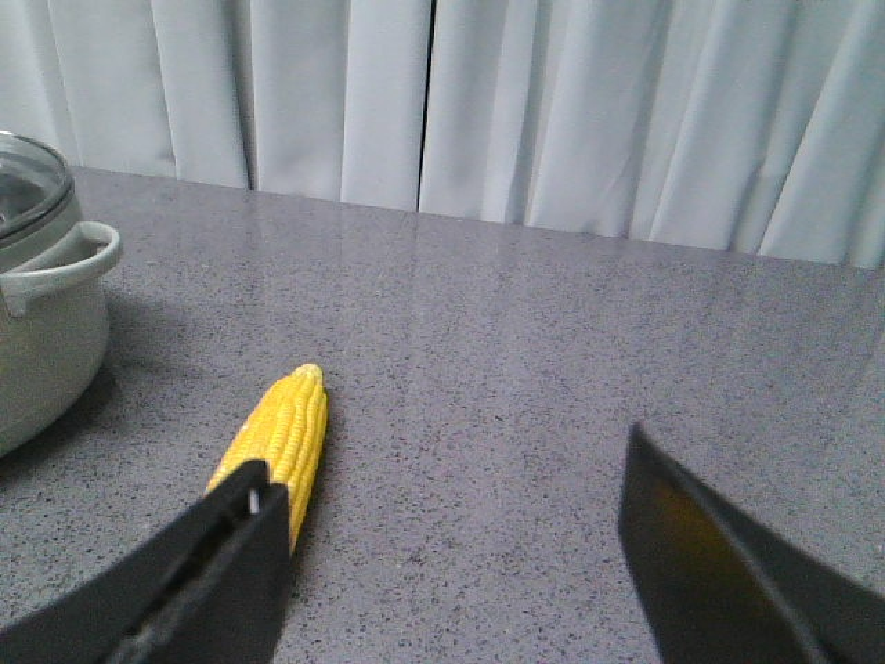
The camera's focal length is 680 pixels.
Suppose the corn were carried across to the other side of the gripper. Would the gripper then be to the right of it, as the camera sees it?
no

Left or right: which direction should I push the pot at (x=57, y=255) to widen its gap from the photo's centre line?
left

